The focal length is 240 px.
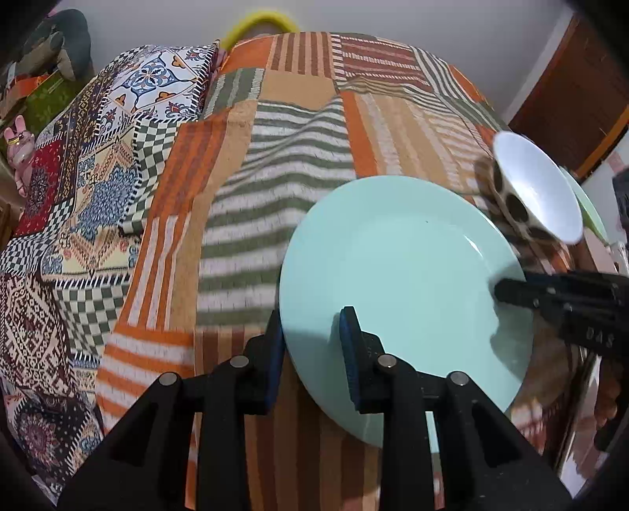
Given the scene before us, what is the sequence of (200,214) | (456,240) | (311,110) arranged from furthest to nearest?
1. (311,110)
2. (200,214)
3. (456,240)

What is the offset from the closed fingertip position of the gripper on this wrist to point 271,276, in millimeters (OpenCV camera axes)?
(-25, -22, 7)

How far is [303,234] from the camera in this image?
0.139m

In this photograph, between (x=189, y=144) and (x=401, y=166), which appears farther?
(x=189, y=144)

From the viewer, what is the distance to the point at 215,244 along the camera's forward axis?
0.166 meters

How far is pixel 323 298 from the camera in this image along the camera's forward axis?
12.4 cm

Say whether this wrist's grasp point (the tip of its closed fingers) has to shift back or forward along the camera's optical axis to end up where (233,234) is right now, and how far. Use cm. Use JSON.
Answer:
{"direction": "forward", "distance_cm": 3.4}

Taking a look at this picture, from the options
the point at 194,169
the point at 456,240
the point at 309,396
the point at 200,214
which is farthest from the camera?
the point at 194,169

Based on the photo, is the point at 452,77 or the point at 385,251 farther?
the point at 452,77

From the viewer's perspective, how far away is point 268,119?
26.0 centimetres

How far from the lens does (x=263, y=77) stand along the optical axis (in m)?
0.300

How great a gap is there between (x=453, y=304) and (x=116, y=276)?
1.099 feet

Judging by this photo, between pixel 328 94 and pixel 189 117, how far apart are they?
0.709 ft

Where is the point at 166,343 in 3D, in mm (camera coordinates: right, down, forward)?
(-114, 68, 151)

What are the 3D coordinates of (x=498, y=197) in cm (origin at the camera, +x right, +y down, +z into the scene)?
(18.4, -5.7, 18.7)

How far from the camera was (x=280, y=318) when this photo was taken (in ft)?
0.358

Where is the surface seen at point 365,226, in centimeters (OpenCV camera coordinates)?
(3.2, -1.8, 15.3)

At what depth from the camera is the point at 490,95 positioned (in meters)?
1.177

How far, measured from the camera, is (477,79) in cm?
112.2

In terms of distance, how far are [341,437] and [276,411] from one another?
0.123 ft

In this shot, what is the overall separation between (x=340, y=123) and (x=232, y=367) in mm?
243

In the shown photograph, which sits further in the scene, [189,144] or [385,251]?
[189,144]

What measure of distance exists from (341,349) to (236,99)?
0.335 m

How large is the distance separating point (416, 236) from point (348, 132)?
13.4 centimetres

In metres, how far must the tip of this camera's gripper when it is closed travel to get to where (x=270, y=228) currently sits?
0.064

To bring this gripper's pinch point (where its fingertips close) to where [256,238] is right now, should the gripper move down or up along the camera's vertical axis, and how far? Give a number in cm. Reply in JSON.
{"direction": "up", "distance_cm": 4.5}

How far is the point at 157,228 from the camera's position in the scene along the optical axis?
0.206 metres
